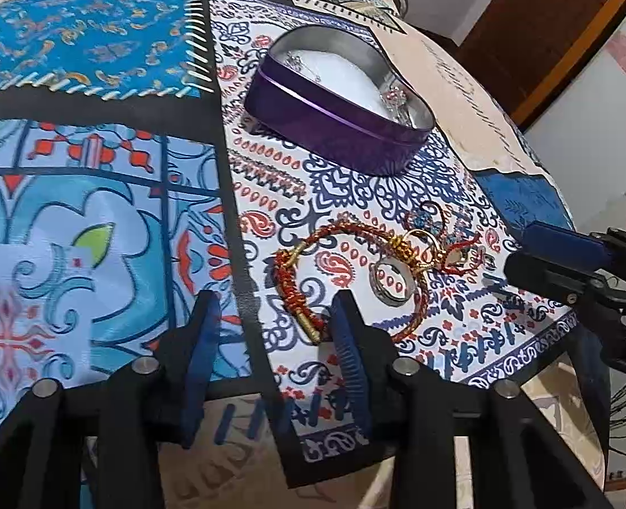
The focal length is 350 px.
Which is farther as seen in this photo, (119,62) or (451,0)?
(451,0)

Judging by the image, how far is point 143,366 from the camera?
7.4 cm

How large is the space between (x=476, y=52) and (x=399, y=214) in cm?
220.1

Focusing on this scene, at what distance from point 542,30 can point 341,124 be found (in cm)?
199.3

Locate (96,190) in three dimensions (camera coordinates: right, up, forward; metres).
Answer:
(-0.084, 0.023, 0.114)

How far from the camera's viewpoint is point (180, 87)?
0.165 meters

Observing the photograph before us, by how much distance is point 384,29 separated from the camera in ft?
1.055

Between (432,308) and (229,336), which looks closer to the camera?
(229,336)

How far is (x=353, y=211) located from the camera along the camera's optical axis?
0.161m

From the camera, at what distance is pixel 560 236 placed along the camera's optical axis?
0.151 m

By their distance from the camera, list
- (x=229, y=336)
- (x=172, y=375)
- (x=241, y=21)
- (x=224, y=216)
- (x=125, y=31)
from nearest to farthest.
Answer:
1. (x=172, y=375)
2. (x=229, y=336)
3. (x=224, y=216)
4. (x=125, y=31)
5. (x=241, y=21)

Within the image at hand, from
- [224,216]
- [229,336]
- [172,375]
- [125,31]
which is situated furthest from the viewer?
[125,31]

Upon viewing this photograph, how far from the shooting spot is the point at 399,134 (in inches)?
6.20

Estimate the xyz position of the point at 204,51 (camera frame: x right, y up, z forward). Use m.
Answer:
(-0.067, 0.127, 0.184)

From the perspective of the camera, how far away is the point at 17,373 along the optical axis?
0.082 metres

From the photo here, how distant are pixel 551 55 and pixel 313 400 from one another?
1.983 meters

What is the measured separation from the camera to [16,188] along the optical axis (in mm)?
96

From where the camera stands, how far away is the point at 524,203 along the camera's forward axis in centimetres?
22.8

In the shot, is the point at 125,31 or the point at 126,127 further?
the point at 125,31

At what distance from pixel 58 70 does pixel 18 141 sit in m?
0.062

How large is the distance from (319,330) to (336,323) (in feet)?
0.061

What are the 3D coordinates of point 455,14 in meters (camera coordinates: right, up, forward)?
(0.969, 1.482, 1.690)

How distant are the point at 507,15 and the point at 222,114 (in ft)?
7.127
